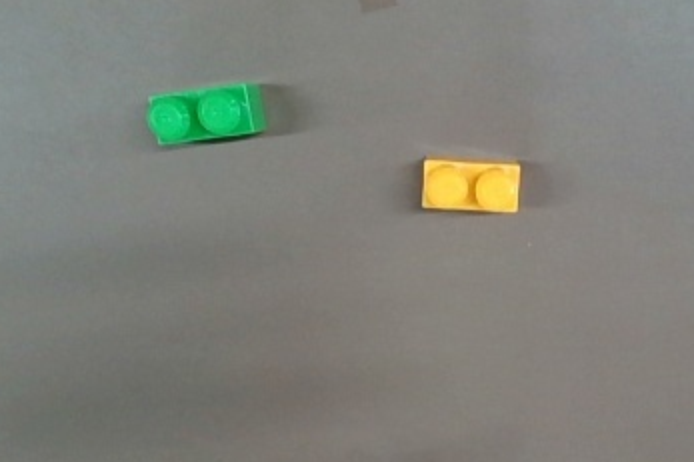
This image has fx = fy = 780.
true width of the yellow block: 3.2 cm.
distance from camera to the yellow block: 50.4 cm.
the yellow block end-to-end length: 6.1 cm.
